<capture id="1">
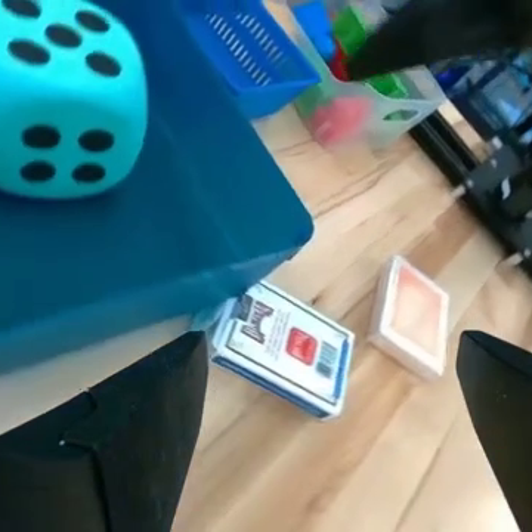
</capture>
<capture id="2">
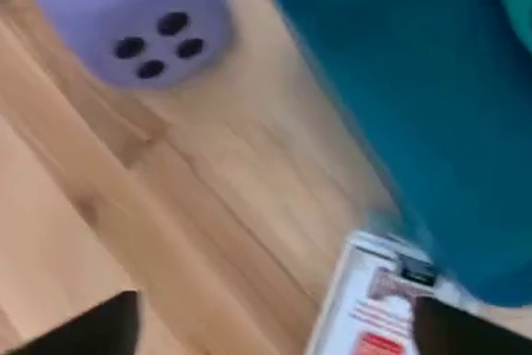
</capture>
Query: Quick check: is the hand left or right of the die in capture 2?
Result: right
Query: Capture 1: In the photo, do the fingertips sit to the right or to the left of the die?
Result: right
